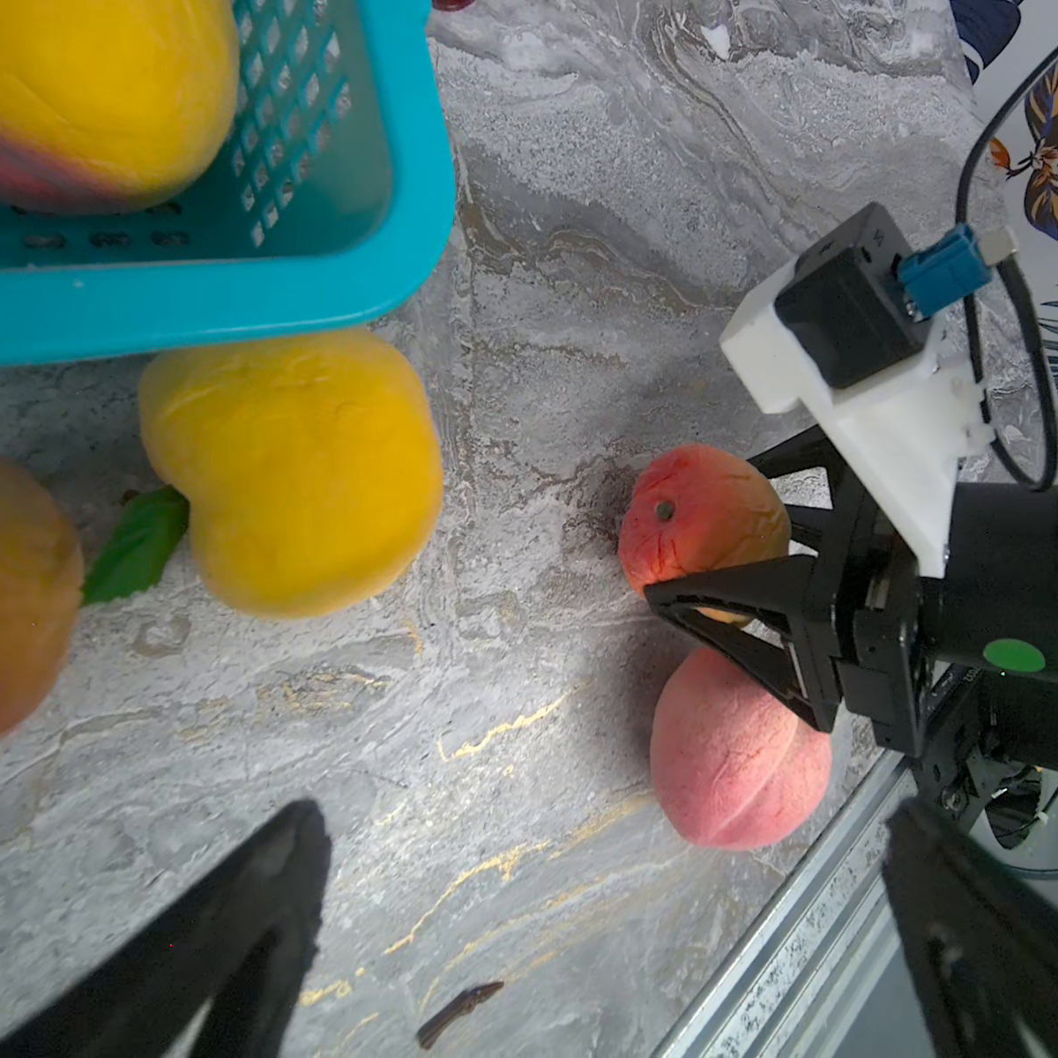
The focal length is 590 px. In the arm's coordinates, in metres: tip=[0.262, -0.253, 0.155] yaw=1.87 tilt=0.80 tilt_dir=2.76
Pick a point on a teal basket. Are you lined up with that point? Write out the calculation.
Teal basket: pixel (34, 302)
Where the gripper would land if it went straight down: (397, 693)
Gap right in the image ≈ -0.082 m
Gap up in the image ≈ 0.080 m
Image right, in the arm's axes = (cos(yaw), sin(yaw)) = (cos(1.87), sin(1.87)) = (-0.295, 0.956)
Image up, in the arm's axes = (-sin(yaw), cos(yaw)) = (-0.956, -0.295)
Move = gap right * image right + gap up * image up = -0.082 * (-0.295, 0.956) + 0.080 * (-0.956, -0.295) = (-0.052, -0.102) m
Target = tip + move = (0.262, -0.253) + (-0.052, -0.102) = (0.210, -0.355) m
Length of the move = sqrt((-0.052)^2 + (-0.102)^2) = 0.114 m
Lined up (within 0.02 m)? 0.114 >= 0.02, so no
